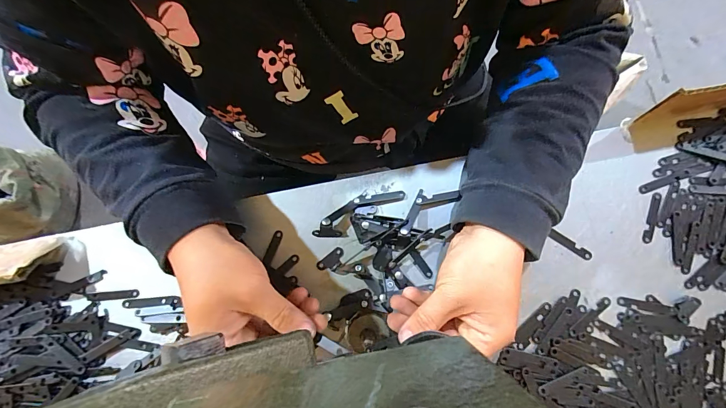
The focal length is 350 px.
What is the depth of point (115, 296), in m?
0.346
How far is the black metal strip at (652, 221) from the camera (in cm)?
34.7
